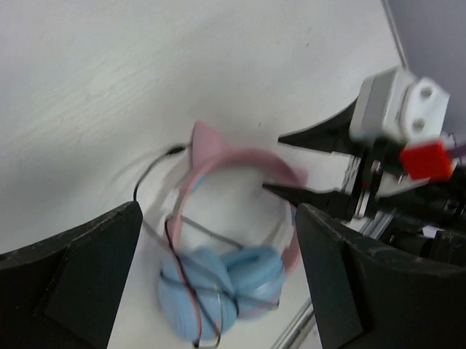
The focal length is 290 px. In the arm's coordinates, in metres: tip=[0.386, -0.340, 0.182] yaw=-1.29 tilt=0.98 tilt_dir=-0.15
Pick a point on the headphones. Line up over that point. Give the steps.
Headphones: pixel (209, 290)
Going straight down, the gripper lands at: (139, 190)
Gap right in the picture ≈ 0.045 m
Gap up in the picture ≈ -0.089 m
Picture right, in the arm's axes = (cos(yaw), sin(yaw)) = (cos(-1.29), sin(-1.29)) = (0.277, -0.961)
Picture up, in the arm's axes = (-sin(yaw), cos(yaw)) = (0.961, 0.277)
Move = gap right * picture right + gap up * picture up = 0.045 * (0.277, -0.961) + (-0.089) * (0.961, 0.277) = (-0.073, -0.068) m
Goal = tip + move = (0.386, -0.340) + (-0.073, -0.068) = (0.313, -0.408) m
Distance to move = sqrt((-0.073)^2 + (-0.068)^2) = 0.100 m
Lined up to begin with (within 0.02 m)? 0.100 >= 0.02, so no
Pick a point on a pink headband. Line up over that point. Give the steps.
Pink headband: pixel (212, 153)
Going straight down, the gripper lands at: (139, 190)
Gap right in the picture ≈ 0.079 m
Gap up in the picture ≈ 0.039 m
Picture right, in the arm's axes = (cos(yaw), sin(yaw)) = (cos(-1.29), sin(-1.29)) = (0.277, -0.961)
Picture up, in the arm's axes = (-sin(yaw), cos(yaw)) = (0.961, 0.277)
Move = gap right * picture right + gap up * picture up = 0.079 * (0.277, -0.961) + 0.039 * (0.961, 0.277) = (0.059, -0.065) m
Goal = tip + move = (0.386, -0.340) + (0.059, -0.065) = (0.445, -0.405) m
Distance to move = sqrt(0.059^2 + (-0.065)^2) = 0.088 m
Lined up to begin with (within 0.02 m)? 0.088 >= 0.02, so no
